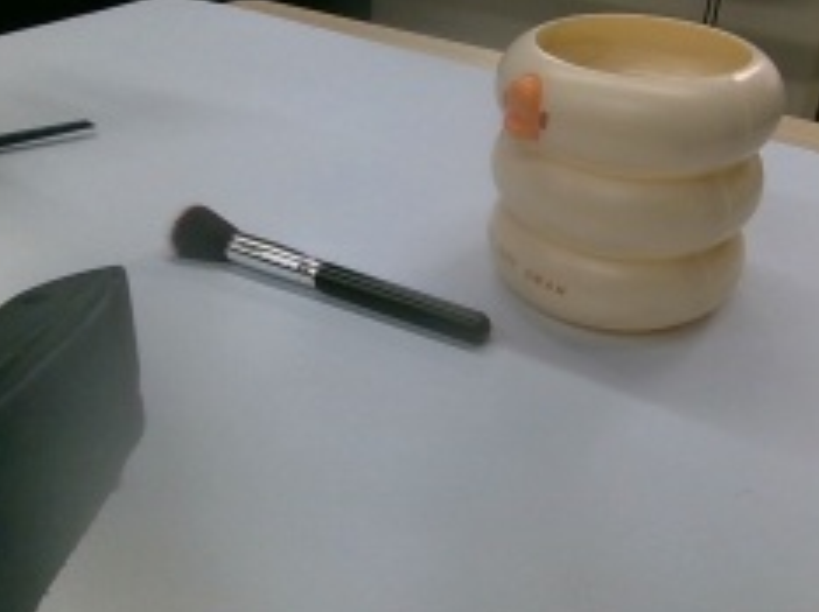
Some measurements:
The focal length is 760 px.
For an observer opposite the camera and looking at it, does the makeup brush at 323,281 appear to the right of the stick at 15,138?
no
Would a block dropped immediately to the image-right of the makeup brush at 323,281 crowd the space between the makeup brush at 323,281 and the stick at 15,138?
no
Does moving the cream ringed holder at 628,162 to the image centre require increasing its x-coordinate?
no
